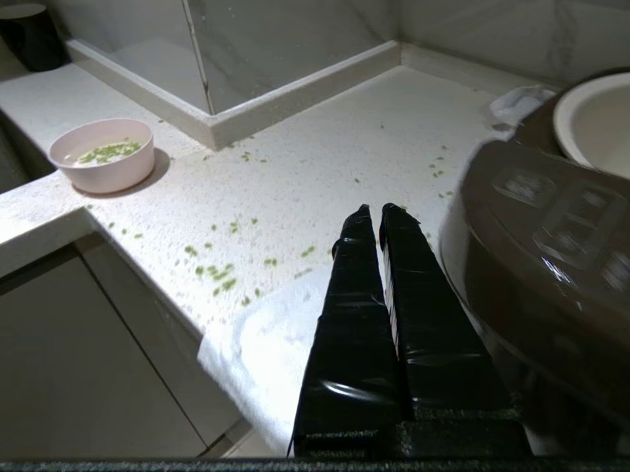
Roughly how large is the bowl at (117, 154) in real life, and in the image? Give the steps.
Physical span ≈ 12.3 cm
Edges: (51, 162), (153, 150)
Span in pixels = √((153 − 51)² + (162 − 150)²) = 103 px
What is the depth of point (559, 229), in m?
0.17
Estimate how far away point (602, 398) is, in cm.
15.3
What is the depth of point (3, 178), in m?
0.85
